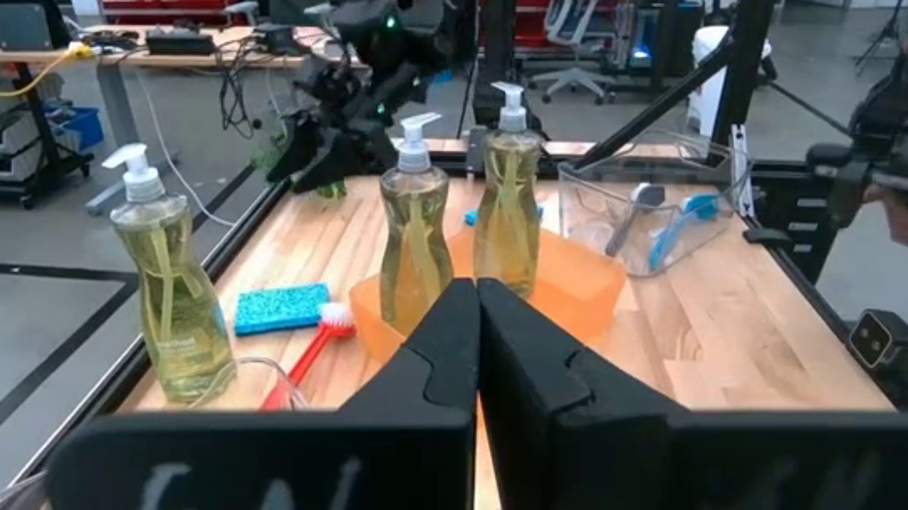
- to avoid bumping into the far-edge soap bottle at pixel 415,269, should the gripper go left or right?
A) left B) right
- B
- Determine whether the pump bottle at pixel 183,327 lies to the right or left of the gripper in image coordinates.
A) right B) left
- B
